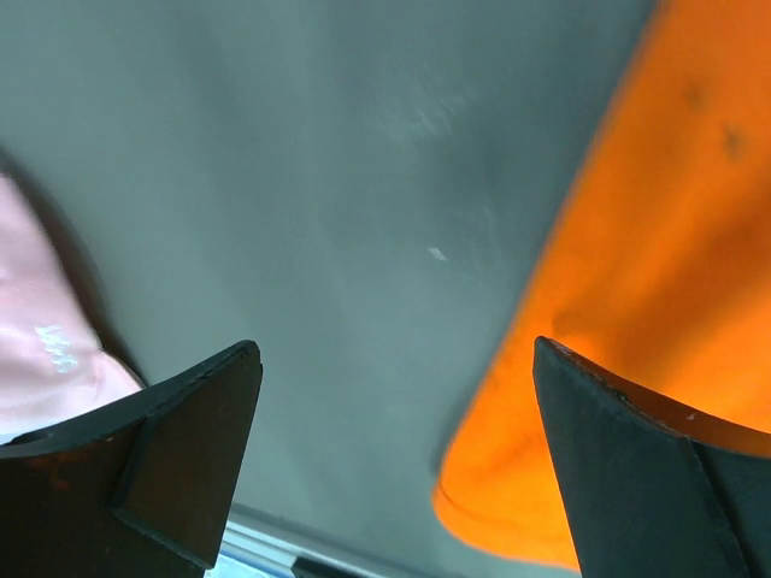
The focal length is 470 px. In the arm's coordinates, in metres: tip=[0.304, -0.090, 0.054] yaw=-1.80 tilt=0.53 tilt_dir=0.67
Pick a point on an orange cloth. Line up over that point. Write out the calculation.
Orange cloth: pixel (652, 279)
Going straight down, the gripper lands at: (438, 290)
Offset right in the image ≈ 0.068 m
Offset up in the image ≈ 0.024 m
Image right, in the arm's axes = (cos(yaw), sin(yaw)) = (cos(-1.80), sin(-1.80)) = (-0.227, -0.974)
Image up, in the arm's axes = (-sin(yaw), cos(yaw)) = (0.974, -0.227)
Move = offset right × image right + offset up × image up = 0.068 × (-0.227, -0.974) + 0.024 × (0.974, -0.227) = (0.008, -0.072) m
Target = tip + move = (0.304, -0.090) + (0.008, -0.072) = (0.312, -0.162) m
Length of the move = √(0.008² + (-0.072)²) = 0.072 m
Lined up to begin with (within 0.02 m)? 0.072 ≥ 0.02, so no
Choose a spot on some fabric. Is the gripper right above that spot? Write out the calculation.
Fabric: pixel (57, 373)
Going straight down, the gripper lands at: (438, 290)
Offset right in the image ≈ -0.241 m
Offset up in the image ≈ -0.102 m
Image right, in the arm's axes = (cos(yaw), sin(yaw)) = (cos(-1.80), sin(-1.80)) = (-0.227, -0.974)
Image up, in the arm's axes = (-sin(yaw), cos(yaw)) = (0.974, -0.227)
Move = offset right × image right + offset up × image up = -0.241 × (-0.227, -0.974) + (-0.102) × (0.974, -0.227) = (-0.045, 0.258) m
Target = tip + move = (0.304, -0.090) + (-0.045, 0.258) = (0.259, 0.168) m
Length of the move = √((-0.045)² + 0.258²) = 0.262 m
Lined up (within 0.02 m)? 0.262 ≥ 0.02, so no
